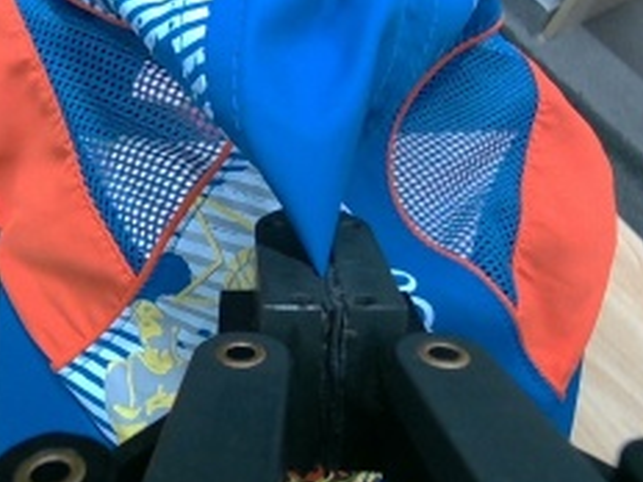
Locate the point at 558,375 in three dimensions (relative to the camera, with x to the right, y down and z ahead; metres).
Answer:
(0.051, 0.029, 0.137)

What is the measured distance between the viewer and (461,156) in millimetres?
143

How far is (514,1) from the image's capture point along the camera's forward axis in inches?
63.52

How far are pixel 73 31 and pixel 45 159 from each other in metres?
0.03

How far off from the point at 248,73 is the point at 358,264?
0.04 meters

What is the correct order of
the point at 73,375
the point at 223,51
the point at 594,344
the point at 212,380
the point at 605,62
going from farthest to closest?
the point at 605,62 > the point at 594,344 > the point at 73,375 > the point at 223,51 > the point at 212,380

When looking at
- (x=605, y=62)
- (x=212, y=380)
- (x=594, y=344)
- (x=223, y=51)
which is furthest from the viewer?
(x=605, y=62)

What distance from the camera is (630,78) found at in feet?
5.28

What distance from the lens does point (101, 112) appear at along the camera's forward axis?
0.13 meters

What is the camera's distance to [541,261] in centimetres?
13.8

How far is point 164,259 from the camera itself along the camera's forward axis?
13.2 centimetres

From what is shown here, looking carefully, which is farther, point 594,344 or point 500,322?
point 594,344

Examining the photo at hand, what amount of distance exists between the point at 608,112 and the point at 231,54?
162.0 centimetres

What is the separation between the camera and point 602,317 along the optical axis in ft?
1.58

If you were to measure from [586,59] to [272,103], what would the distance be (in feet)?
5.63

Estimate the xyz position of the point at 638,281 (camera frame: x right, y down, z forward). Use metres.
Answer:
(0.251, 0.031, 0.510)

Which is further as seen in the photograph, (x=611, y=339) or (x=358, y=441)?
(x=611, y=339)

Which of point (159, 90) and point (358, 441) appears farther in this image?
point (159, 90)

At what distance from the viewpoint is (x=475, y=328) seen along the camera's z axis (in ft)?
0.42

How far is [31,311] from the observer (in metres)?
0.13

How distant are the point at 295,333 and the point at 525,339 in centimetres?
7.0

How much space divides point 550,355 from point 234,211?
7.6 cm

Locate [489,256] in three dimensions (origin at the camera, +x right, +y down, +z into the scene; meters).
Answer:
(0.036, 0.003, 0.137)
